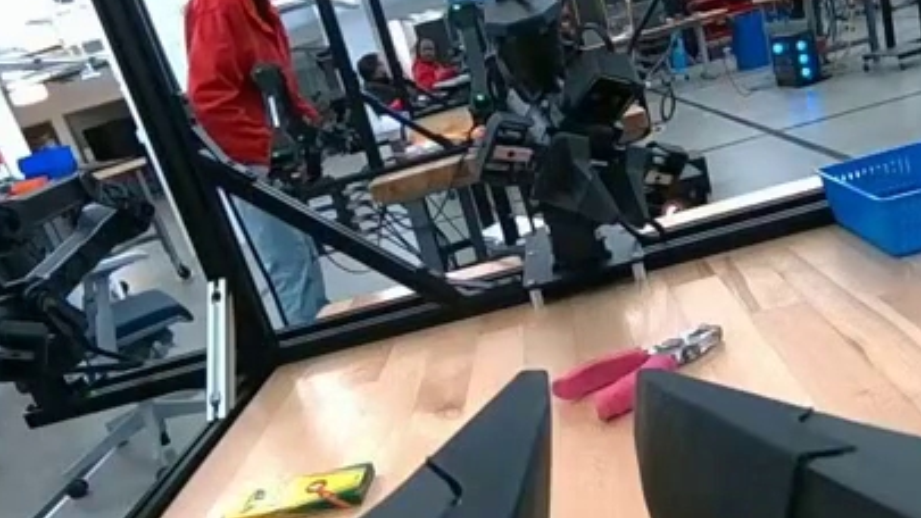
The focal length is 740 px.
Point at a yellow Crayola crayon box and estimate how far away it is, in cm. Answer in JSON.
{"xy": [330, 489], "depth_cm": 49.0}
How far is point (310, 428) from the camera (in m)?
0.62
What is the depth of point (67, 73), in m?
4.48
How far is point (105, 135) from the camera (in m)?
4.54
